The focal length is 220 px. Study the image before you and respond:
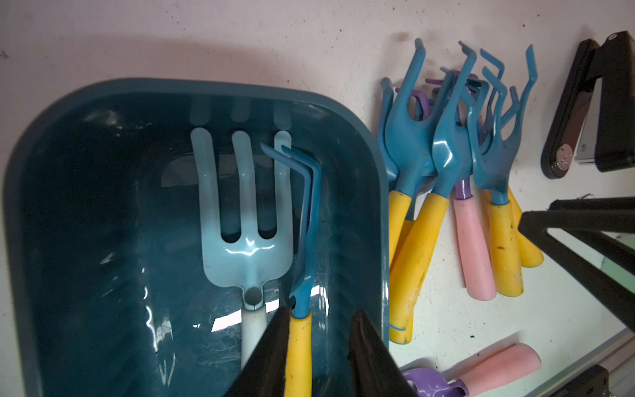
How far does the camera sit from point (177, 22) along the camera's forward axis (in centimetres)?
14.6

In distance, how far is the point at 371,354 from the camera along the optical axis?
6.8cm

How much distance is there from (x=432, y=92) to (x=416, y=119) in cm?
3.9

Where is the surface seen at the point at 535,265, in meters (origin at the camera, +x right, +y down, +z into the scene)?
(0.232, 0.070, 0.237)

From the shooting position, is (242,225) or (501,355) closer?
(242,225)

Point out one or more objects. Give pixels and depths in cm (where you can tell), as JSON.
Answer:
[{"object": "storage box", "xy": [85, 206]}, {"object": "yellow handle", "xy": [300, 351], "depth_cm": 15.9}, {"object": "pale blue fork", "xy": [244, 212], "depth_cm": 15.3}]

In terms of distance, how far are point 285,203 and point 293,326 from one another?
81mm

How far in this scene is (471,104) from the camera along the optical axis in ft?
0.59

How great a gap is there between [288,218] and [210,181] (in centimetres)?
5.8

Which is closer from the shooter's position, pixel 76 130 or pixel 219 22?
pixel 76 130

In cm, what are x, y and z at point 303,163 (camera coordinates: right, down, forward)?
(-1.0, -2.0, 15.1)

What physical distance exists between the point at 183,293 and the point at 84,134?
111 mm

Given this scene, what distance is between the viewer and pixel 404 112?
172mm

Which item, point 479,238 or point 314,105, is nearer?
point 314,105

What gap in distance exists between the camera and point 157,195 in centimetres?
14.8

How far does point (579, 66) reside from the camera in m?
0.26

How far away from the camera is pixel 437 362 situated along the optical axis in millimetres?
236

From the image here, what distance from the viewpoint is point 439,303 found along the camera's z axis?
231mm
